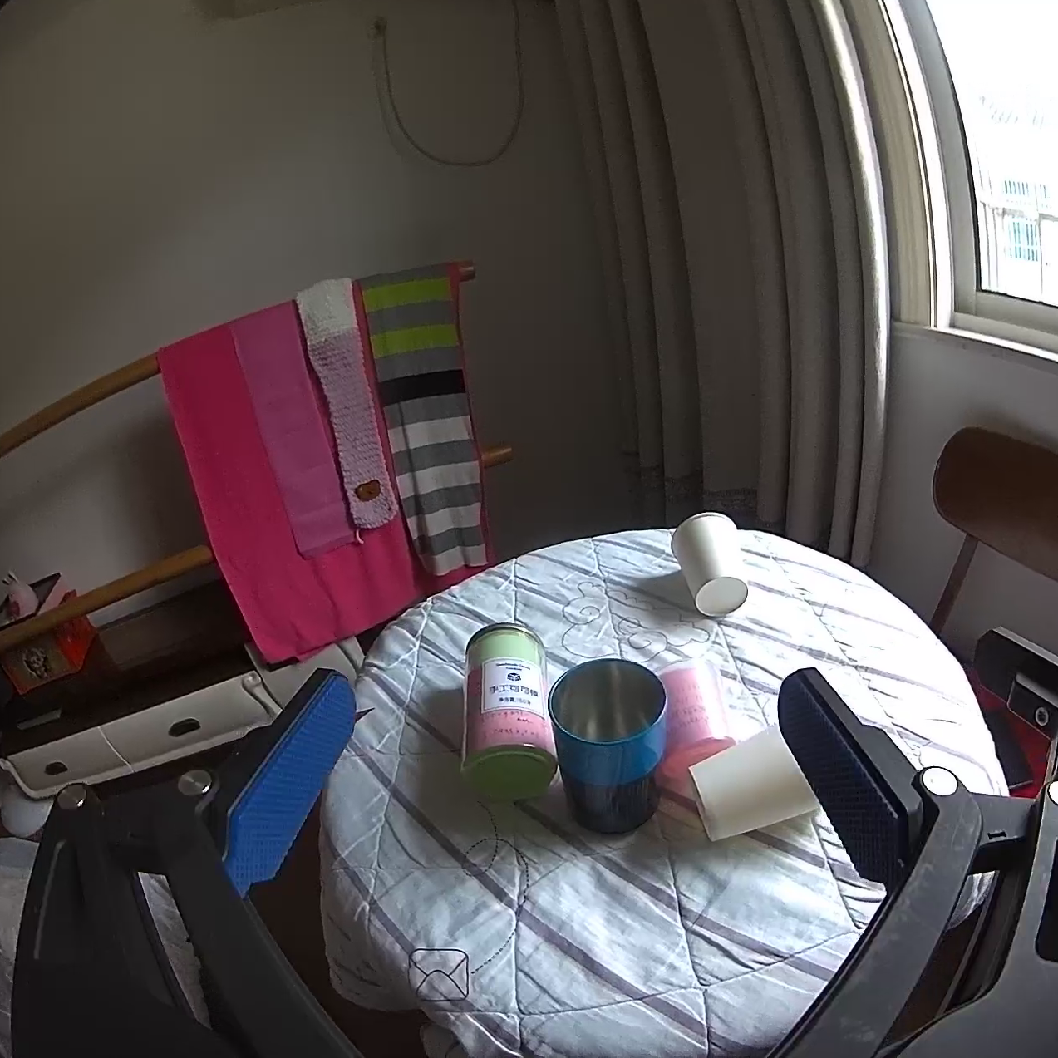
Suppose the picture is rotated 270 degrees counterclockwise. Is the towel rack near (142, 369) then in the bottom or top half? top
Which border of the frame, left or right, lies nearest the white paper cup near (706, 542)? right
